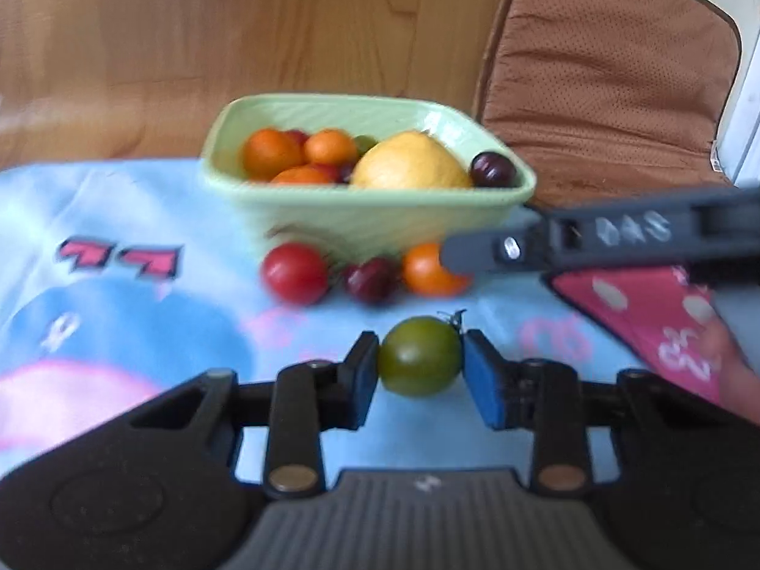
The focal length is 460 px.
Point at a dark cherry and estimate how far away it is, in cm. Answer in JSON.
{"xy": [372, 280], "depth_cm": 19.6}
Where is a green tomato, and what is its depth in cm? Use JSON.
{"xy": [420, 355], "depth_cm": 14.4}
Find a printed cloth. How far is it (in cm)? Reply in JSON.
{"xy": [111, 305], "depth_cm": 16.8}
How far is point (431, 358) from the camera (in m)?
0.144
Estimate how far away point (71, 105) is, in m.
0.283
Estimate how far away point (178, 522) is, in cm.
4.4
